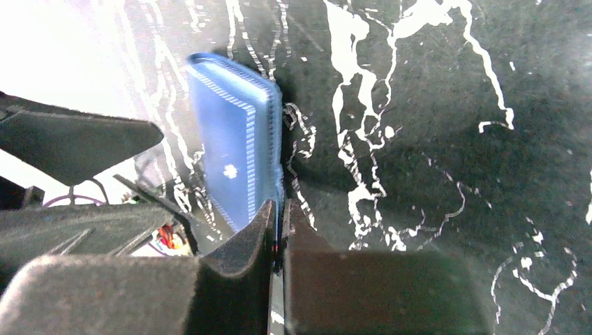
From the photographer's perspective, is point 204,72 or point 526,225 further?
point 204,72

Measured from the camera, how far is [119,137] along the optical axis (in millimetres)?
192

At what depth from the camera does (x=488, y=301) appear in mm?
135

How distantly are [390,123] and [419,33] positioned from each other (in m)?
0.04

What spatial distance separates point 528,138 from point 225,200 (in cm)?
16.3

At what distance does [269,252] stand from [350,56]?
0.275 feet

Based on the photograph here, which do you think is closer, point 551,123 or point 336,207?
point 551,123

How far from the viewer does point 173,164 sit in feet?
0.96

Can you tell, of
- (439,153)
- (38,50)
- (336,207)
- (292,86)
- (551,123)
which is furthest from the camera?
(38,50)

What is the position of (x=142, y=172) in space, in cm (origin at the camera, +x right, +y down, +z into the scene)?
(-18.8, 0.2, 36.7)

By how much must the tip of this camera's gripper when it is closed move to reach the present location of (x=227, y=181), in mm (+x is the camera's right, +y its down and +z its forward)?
(-35, -11, 36)

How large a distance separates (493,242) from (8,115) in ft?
0.80

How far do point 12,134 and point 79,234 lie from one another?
3.28 inches

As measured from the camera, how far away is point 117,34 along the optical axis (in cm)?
24.5

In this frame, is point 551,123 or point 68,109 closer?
point 551,123

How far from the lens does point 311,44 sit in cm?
13.3

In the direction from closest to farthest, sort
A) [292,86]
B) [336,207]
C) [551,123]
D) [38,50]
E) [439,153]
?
[551,123] → [439,153] → [292,86] → [336,207] → [38,50]

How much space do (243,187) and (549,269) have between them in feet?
0.46

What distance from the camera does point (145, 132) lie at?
0.646 ft

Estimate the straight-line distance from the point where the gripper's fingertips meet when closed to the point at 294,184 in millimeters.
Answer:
39

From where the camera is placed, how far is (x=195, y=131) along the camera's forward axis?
0.773ft

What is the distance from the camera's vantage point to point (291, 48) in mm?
141

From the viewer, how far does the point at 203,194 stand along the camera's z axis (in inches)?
11.04

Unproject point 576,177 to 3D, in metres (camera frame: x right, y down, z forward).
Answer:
(0.088, 0.002, 0.094)

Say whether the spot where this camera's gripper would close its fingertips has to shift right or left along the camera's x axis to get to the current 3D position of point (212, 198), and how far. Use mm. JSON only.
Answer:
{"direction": "left", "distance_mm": 53}

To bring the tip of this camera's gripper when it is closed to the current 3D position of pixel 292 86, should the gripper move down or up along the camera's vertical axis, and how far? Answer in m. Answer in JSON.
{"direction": "up", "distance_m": 0.060}

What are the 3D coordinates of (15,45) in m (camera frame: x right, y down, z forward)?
(-0.451, -0.201, 0.481)
